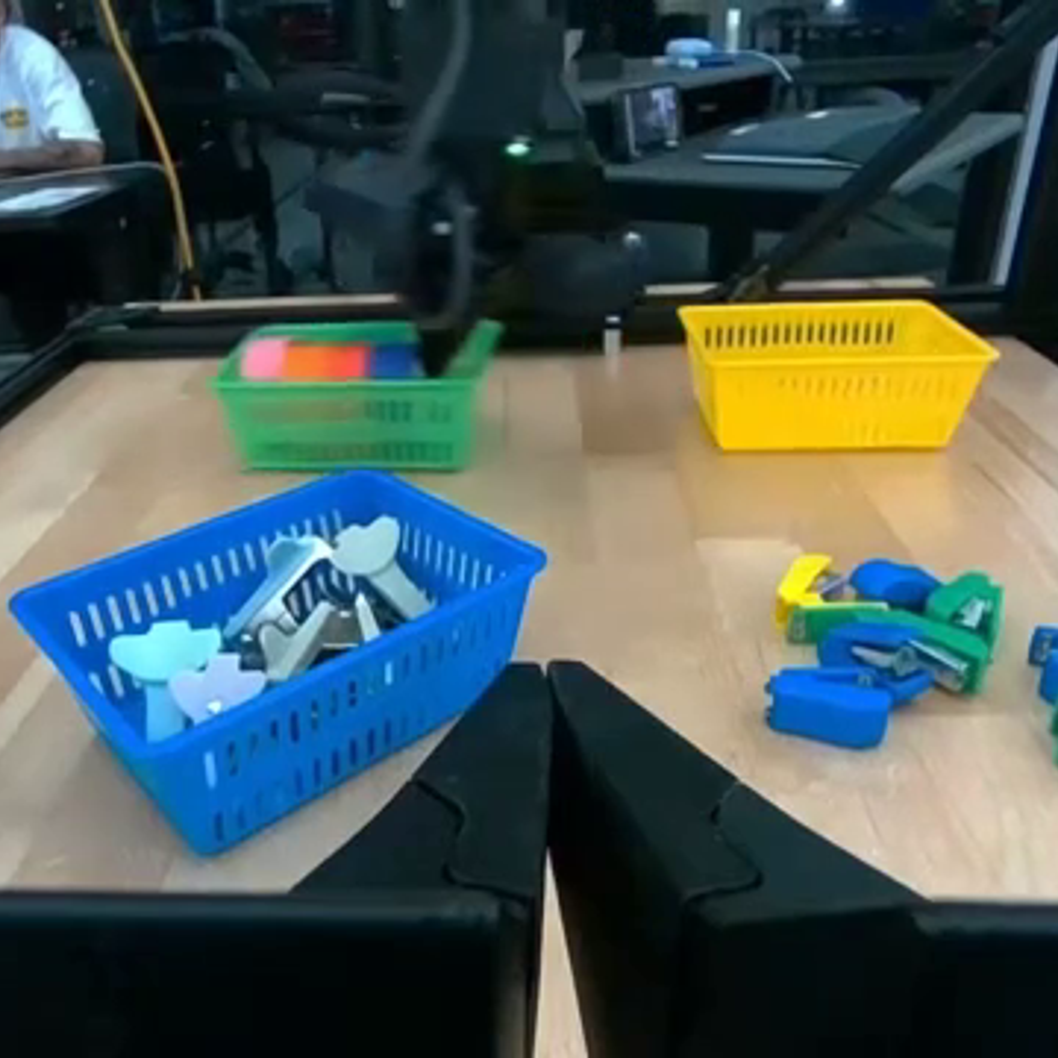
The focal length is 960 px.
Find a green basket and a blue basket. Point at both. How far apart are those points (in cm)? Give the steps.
Green basket: at (392, 424), depth ≈ 51.7 cm
Blue basket: at (254, 762), depth ≈ 27.5 cm
Difference in the image plane ≈ 12.9 cm
Depth difference = 51.7 − 27.5 = 24.2 cm
Straight-line distance = √(difference in the image plane² + depth difference²) = √(12.9² + 24.2²) = 27.4 cm
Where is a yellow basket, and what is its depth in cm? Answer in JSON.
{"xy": [830, 371], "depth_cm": 49.1}
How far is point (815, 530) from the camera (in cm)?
44.7
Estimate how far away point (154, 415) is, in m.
0.635
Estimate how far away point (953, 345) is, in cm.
52.4
